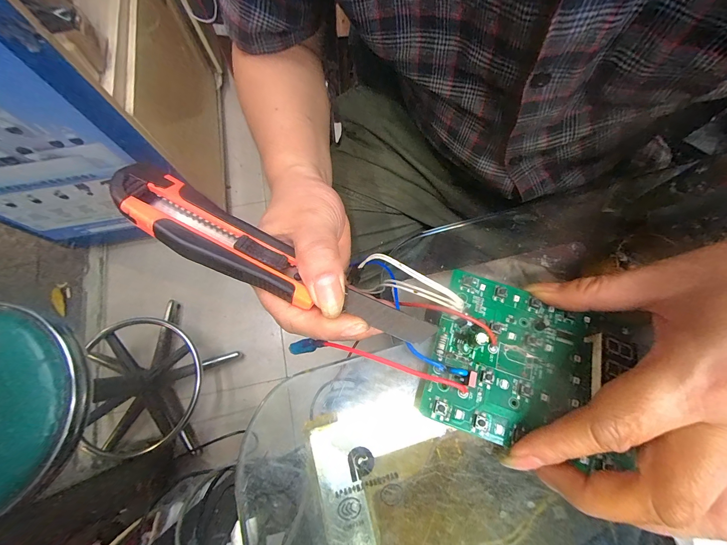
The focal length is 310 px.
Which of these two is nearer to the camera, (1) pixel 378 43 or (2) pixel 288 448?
(2) pixel 288 448

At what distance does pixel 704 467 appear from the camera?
0.12 meters

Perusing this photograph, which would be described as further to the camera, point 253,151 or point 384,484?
point 253,151

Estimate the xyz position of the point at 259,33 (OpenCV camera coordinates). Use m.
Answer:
(-0.097, -0.223, 0.285)

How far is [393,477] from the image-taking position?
0.557 ft

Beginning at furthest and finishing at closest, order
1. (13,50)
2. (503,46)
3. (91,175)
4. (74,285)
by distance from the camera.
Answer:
(74,285), (91,175), (13,50), (503,46)

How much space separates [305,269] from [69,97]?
67.6cm

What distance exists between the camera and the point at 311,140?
281 mm

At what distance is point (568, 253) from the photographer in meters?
0.34

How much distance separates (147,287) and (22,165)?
475 mm

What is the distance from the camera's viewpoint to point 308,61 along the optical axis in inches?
13.18

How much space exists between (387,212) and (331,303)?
321 millimetres

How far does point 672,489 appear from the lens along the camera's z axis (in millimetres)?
117

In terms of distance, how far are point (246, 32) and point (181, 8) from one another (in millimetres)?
1087

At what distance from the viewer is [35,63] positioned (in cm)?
45.9

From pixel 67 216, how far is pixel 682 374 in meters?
1.28

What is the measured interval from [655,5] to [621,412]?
23.2 centimetres

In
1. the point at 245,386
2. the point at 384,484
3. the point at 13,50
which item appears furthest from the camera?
the point at 245,386

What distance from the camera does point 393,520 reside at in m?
0.16

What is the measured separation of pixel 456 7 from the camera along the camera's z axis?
0.23 metres

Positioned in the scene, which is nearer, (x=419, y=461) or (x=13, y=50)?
(x=419, y=461)

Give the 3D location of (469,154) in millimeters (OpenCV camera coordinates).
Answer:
(118, -132, 341)

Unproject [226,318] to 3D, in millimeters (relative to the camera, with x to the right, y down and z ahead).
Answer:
(-460, 156, 1027)
